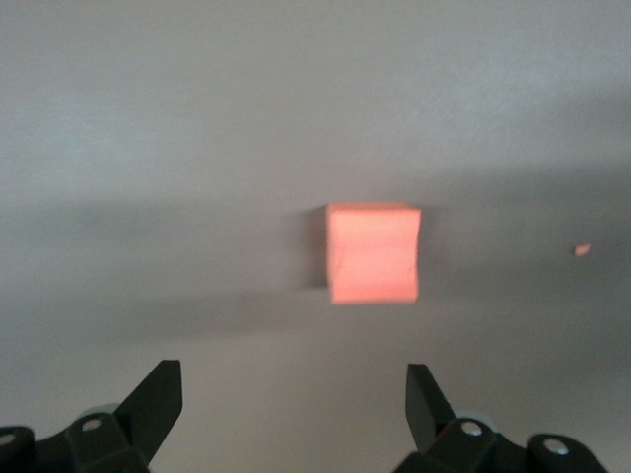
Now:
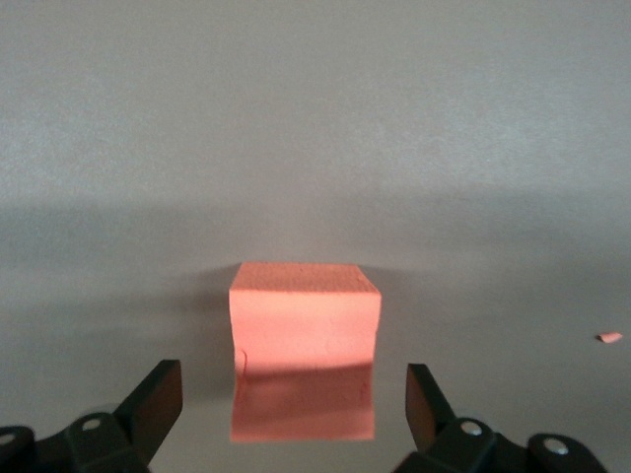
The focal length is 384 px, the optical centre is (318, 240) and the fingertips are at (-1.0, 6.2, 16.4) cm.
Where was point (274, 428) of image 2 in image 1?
[360, 292]
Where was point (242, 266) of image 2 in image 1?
[329, 204]
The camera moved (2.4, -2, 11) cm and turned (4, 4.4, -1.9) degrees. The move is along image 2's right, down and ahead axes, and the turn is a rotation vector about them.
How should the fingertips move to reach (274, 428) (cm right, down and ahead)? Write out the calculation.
Same point in image 1: (360, 292)
Lens distortion: small
With the camera's turn undone = (360, 292) rotated by (-4, -4.4, 1.9) degrees = (328, 320)
Disparity in y = 320 - 428 = -108 px
Pixels from centre = 320 - 240 = 80 px
Depth = (focal length * move down - pixels from centre * move ahead) / disparity = (384 * (-2) - 80 * 11) / (-108) = (-768 - 880) / (-108) = -1648 / (-108) = 15.3 cm
Right of the camera = (x - centre x) * depth / focal length = (274 - 318) * 15.3 / 384 = -1.8 cm
Down from the camera = (y - centre y) * depth / focal length = (428 - 240) * 15.3 / 384 = 7.5 cm
From the fingertips = (right, down, depth) - fingertips = (-1.8, 7.5, 15.3) - (-1.0, 6.2, 16.4) = (-0.8, 1.3, -1.1) cm
Between the fingers? maybe
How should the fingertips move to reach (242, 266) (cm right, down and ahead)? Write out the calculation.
Same point in image 1: (329, 204)
Lens distortion: small
With the camera's turn undone = (329, 204) rotated by (-4, -4.4, 1.9) degrees = (300, 231)
Disparity in x = 300 - 242 = 58 px
Pixels from centre = 300 - 318 = -18 px
Depth = (focal length * move right - pixels from centre * move ahead) / disparity = (384 * 2.4 - (-18) * 11) / 58 = (921.6 - (-198)) / 58 = 1119.6 / 58 = 19.3 cm
Right of the camera = (x - centre x) * depth / focal length = (242 - 318) * 19.3 / 384 = -3.8 cm
Down from the camera = (y - centre y) * depth / focal length = (266 - 240) * 19.3 / 384 = 1.3 cm
From the fingertips = (right, down, depth) - fingertips = (-3.8, 1.3, 19.3) - (-1.0, 6.2, 16.4) = (-2.8, -4.9, 2.9) cm
Between the fingers? no
